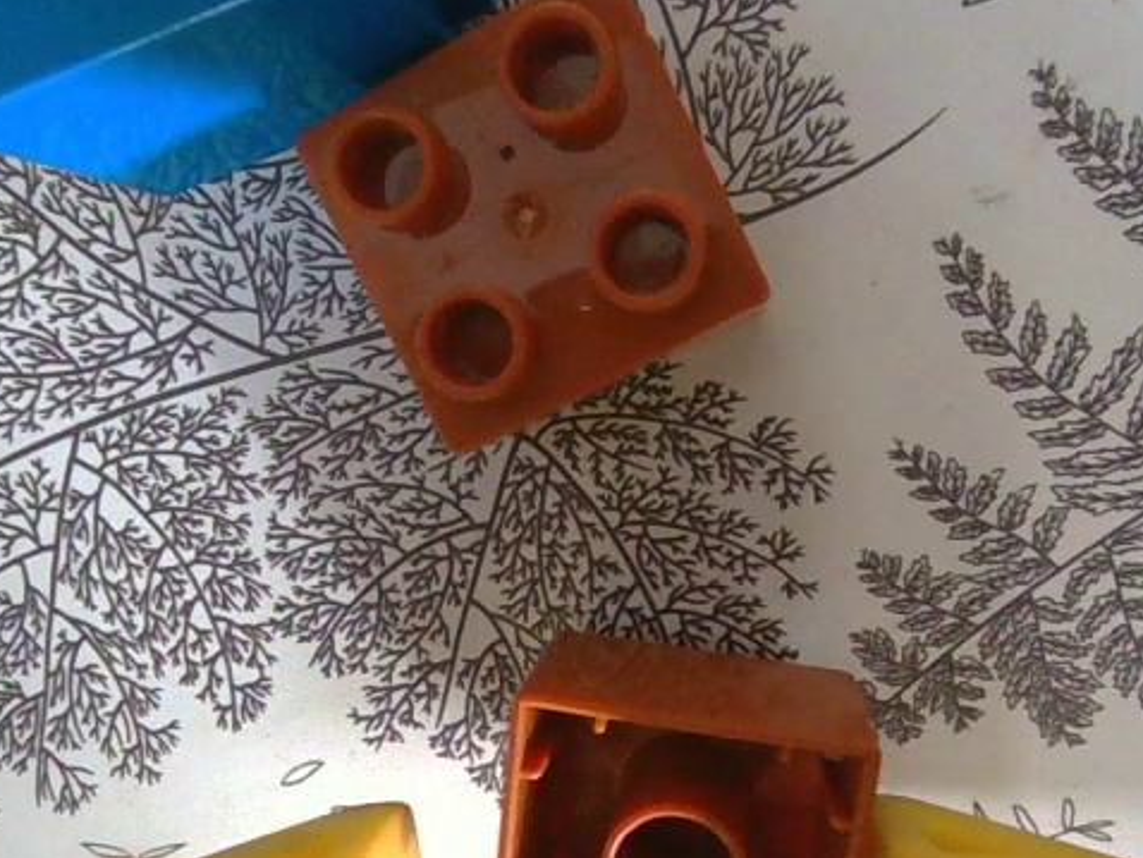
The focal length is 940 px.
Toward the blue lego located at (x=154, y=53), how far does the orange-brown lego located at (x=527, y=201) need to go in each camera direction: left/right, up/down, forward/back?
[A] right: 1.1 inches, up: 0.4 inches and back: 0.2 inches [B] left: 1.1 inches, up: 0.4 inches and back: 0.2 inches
B
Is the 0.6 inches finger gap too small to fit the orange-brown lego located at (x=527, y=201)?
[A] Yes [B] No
A
